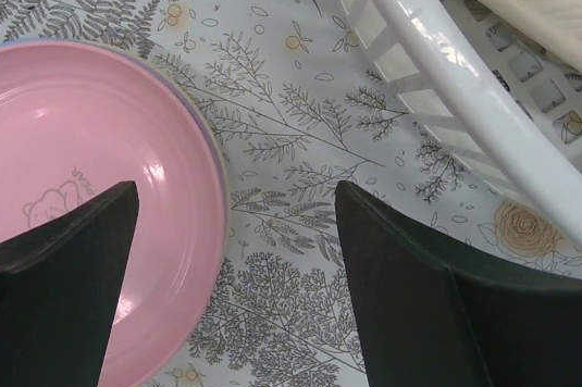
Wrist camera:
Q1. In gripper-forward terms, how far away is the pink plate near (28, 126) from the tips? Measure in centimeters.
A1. Roughly 8.4 cm

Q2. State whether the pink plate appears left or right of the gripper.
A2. Left

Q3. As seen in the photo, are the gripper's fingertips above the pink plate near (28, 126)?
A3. No

